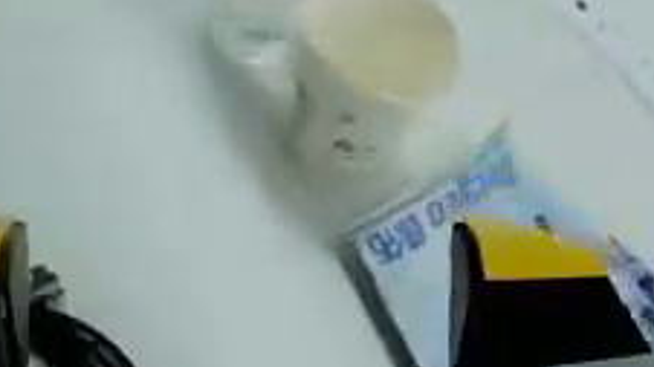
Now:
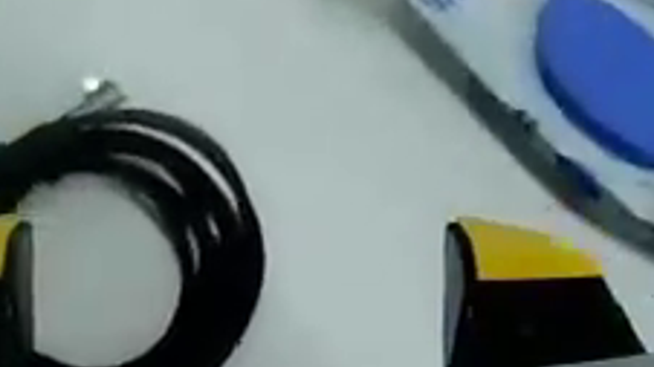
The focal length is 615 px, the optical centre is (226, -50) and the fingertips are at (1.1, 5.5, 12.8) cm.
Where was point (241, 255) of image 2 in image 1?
out of view
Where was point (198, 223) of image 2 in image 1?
out of view
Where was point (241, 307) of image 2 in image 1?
out of view
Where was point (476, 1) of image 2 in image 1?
[428, 253]
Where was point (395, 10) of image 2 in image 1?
[345, 249]
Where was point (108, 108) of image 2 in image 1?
[50, 296]
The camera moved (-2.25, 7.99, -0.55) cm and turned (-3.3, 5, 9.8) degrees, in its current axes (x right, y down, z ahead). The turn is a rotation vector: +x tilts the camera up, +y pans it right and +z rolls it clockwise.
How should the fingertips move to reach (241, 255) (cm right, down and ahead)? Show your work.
Same point in image 1: out of view, so can't triangulate
Estimated depth ~ 17.7 cm
Right of the camera ~ 0.5 cm
Down from the camera ~ 9.7 cm
Offset = (right, down, depth) - fingertips = (0.5, 9.7, 17.7) - (1.1, 5.5, 12.8) = (-0.6, 4.2, 4.9) cm
Between the fingers? no
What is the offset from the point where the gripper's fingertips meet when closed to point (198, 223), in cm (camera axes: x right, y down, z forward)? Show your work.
Same point in image 1: out of view, so can't triangulate
Estimated depth ~ 18.8 cm
Right of the camera ~ -0.9 cm
Down from the camera ~ 9.0 cm
Offset = (right, down, depth) - fingertips = (-0.9, 9.0, 18.8) - (1.1, 5.5, 12.8) = (-2.0, 3.5, 6.0) cm
Between the fingers? no
